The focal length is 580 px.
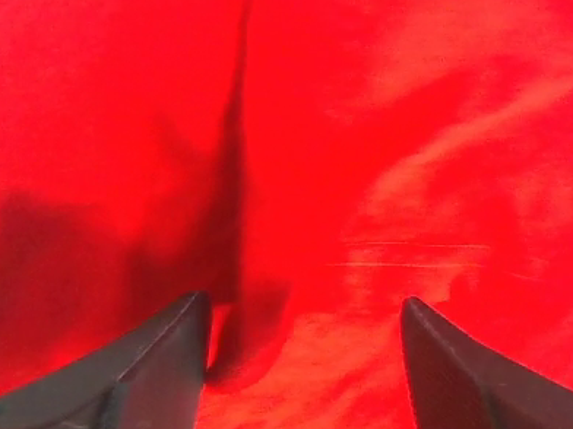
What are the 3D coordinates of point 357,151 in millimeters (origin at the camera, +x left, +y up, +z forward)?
(-19, 17, 154)

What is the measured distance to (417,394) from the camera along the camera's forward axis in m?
0.125

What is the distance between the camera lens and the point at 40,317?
138 mm

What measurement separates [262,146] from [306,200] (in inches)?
0.84

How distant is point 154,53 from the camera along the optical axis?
0.121 metres

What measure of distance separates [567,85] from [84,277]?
0.490 feet

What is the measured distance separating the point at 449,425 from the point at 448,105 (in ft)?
0.305

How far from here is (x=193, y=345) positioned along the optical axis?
0.133m

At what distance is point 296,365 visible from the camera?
0.184m

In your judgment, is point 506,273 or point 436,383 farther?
point 506,273

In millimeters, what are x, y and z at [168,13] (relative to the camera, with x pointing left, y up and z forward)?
(24, 41, 118)

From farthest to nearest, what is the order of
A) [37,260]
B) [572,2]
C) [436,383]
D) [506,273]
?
[506,273] → [572,2] → [37,260] → [436,383]

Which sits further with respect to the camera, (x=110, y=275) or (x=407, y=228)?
(x=407, y=228)

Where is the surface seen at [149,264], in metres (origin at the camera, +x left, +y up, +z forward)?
(0.034, -0.013, 0.144)

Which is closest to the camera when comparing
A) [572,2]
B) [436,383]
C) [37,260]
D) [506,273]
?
[436,383]

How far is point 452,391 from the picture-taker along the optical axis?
95 millimetres

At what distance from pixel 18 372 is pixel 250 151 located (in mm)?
80

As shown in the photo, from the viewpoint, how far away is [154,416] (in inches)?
3.94

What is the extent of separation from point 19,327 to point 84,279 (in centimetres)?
1.9

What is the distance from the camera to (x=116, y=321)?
14.8cm

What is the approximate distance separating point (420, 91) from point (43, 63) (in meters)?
0.092

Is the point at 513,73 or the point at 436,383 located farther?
the point at 513,73

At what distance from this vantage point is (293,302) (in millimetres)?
169
